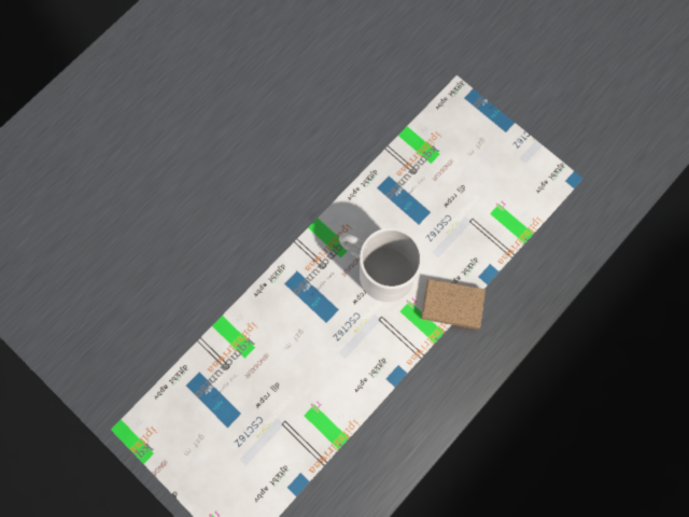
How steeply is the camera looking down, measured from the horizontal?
77°
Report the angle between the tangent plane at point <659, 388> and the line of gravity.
0°
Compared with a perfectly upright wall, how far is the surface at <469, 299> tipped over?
90°
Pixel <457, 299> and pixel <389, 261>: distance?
11 centimetres
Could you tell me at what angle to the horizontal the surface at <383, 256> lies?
1°
